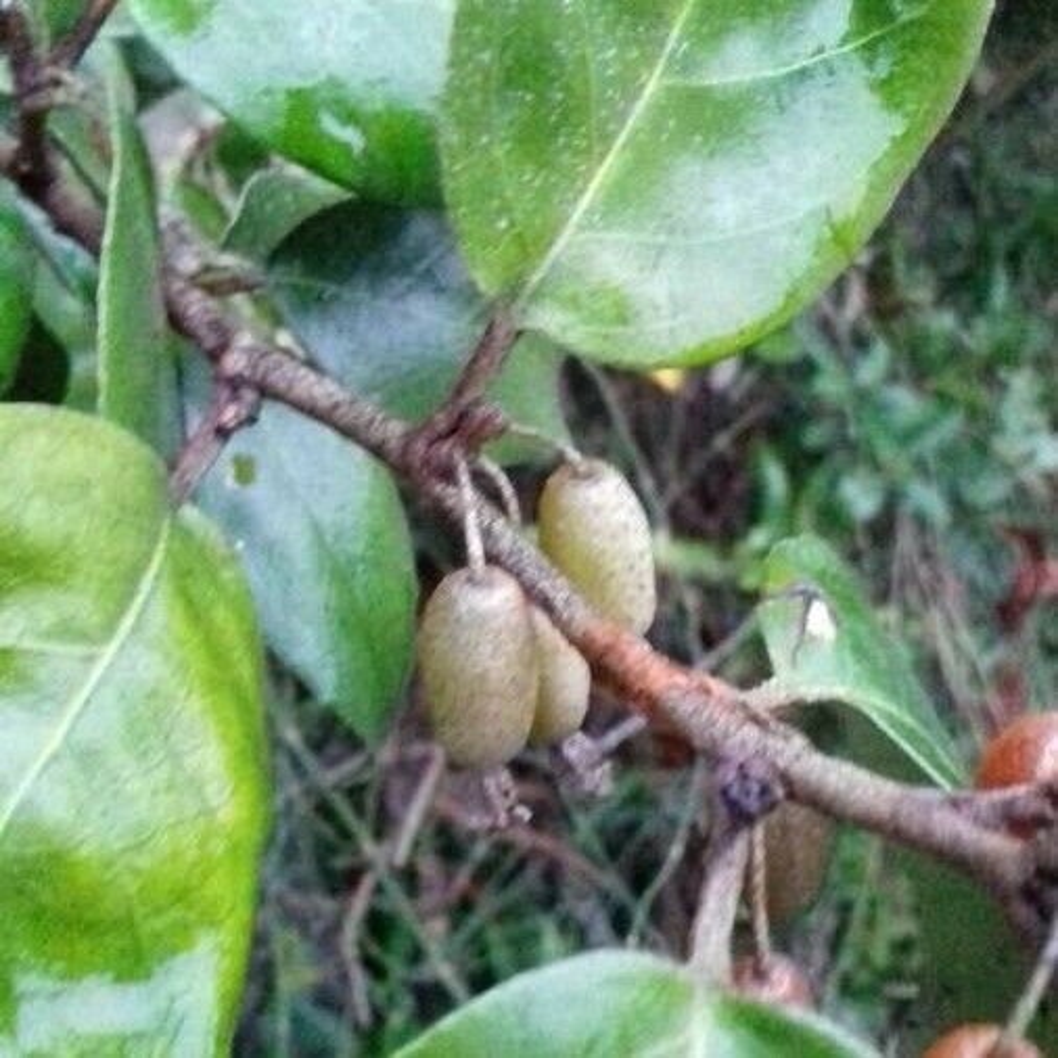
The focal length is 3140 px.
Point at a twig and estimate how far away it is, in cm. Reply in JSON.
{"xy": [720, 898], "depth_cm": 24.8}
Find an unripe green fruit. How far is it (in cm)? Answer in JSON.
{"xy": [479, 668], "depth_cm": 25.3}
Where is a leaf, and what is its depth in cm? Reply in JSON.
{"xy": [132, 291], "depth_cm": 26.3}
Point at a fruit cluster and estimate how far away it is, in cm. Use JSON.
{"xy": [517, 638], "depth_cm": 25.3}
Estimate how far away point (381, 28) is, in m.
0.28
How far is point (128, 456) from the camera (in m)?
0.25
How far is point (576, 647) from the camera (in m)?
0.26
